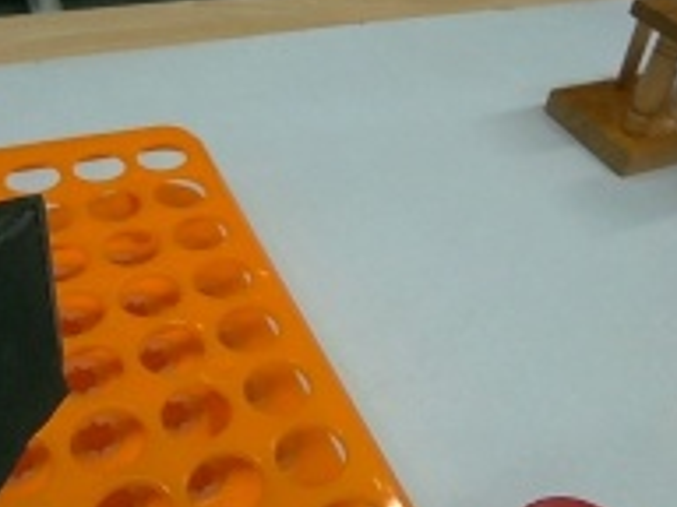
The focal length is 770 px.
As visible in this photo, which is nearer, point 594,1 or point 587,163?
point 587,163

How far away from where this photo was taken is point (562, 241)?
349 millimetres

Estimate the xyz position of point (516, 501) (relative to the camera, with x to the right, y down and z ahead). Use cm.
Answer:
(5.7, 7.9, 24.9)

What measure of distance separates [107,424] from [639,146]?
0.30 metres

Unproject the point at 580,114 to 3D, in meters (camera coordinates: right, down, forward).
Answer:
(0.132, -0.076, 0.409)

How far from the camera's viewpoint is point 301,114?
0.40 meters

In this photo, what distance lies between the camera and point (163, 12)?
513 millimetres

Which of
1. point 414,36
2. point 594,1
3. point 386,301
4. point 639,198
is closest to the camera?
point 386,301

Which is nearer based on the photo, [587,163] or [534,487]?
[534,487]

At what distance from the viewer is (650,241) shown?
0.36 m

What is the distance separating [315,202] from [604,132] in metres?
0.16

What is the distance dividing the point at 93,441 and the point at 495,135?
0.28 m

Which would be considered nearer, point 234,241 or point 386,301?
point 234,241

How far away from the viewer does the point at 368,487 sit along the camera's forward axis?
0.632ft

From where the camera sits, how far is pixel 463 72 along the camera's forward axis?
458mm

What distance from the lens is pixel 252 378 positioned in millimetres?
213

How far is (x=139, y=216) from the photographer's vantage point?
0.841 ft

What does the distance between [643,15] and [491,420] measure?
0.700ft

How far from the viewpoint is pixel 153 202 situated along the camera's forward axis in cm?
26.2

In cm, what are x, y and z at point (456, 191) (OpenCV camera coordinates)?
(5.7, -3.0, 36.7)

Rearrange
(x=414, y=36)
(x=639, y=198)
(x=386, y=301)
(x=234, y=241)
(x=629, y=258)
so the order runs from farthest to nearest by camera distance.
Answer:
(x=414, y=36), (x=639, y=198), (x=629, y=258), (x=386, y=301), (x=234, y=241)

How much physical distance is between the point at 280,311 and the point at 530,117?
0.824 feet
